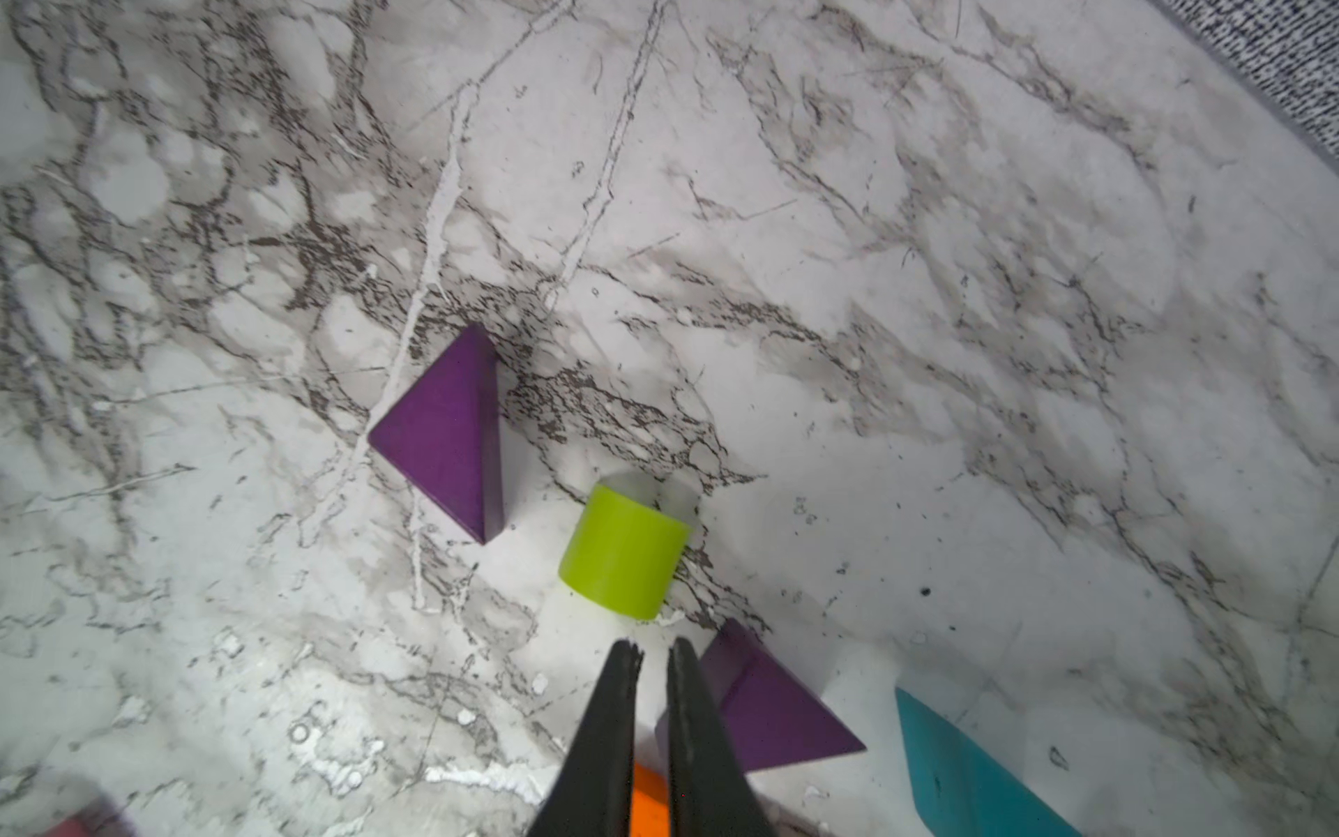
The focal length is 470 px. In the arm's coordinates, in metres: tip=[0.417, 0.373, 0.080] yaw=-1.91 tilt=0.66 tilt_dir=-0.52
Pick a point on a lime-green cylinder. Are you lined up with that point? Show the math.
Lime-green cylinder: at (623, 552)
Where the gripper would land if it went straight down: (638, 623)
Gap right in the picture ~ -0.005 m
Gap up in the picture ~ 0.020 m
Picture right, in the arm's axes = (cos(yaw), sin(yaw)) = (cos(-1.91), sin(-1.91)) = (-0.333, -0.943)
Picture up, in the arm's axes = (-sin(yaw), cos(yaw)) = (0.943, -0.333)
Move = gap right * picture right + gap up * picture up = -0.005 * (-0.333, -0.943) + 0.020 * (0.943, -0.333) = (0.021, -0.002) m
Goal = tip + move = (0.417, 0.373) + (0.021, -0.002) = (0.438, 0.371) m
Distance to move = sqrt(0.021**2 + (-0.002)**2) = 0.021 m
Lined up (within 0.02 m)? 0.021 >= 0.02, so no
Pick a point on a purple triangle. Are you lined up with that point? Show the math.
Purple triangle: at (774, 709)
Where the gripper would land if it went straight down: (638, 623)
Gap right in the picture ~ 0.037 m
Gap up in the picture ~ -0.019 m
Picture right, in the arm's axes = (cos(yaw), sin(yaw)) = (cos(-1.91), sin(-1.91)) = (-0.333, -0.943)
Picture up, in the arm's axes = (-sin(yaw), cos(yaw)) = (0.943, -0.333)
Move = gap right * picture right + gap up * picture up = 0.037 * (-0.333, -0.943) + (-0.019) * (0.943, -0.333) = (-0.030, -0.029) m
Goal = tip + move = (0.417, 0.373) + (-0.030, -0.029) = (0.387, 0.344) m
Distance to move = sqrt((-0.030)**2 + (-0.029)**2) = 0.042 m
Lined up (within 0.02 m)? 0.042 >= 0.02, so no
